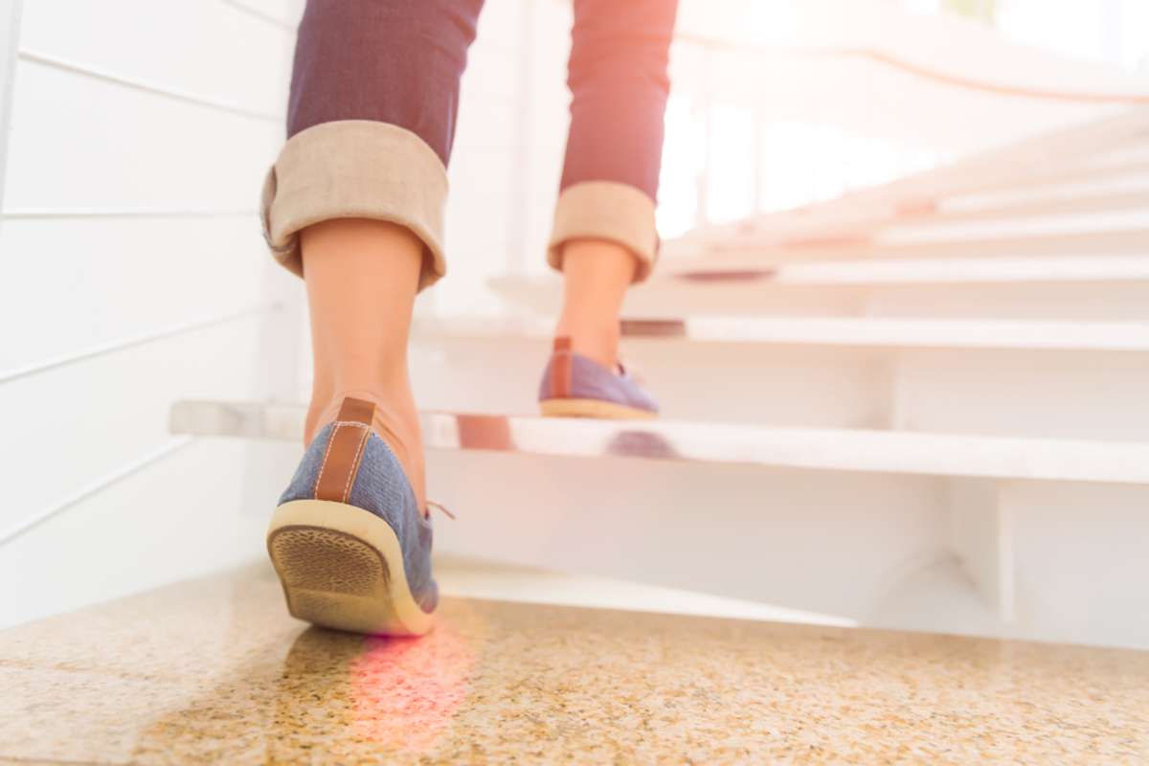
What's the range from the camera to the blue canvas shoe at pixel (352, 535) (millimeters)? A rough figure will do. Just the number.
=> 611
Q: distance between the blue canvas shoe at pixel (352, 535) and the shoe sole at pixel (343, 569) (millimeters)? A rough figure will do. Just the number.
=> 40
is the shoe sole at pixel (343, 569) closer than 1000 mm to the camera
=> Yes.
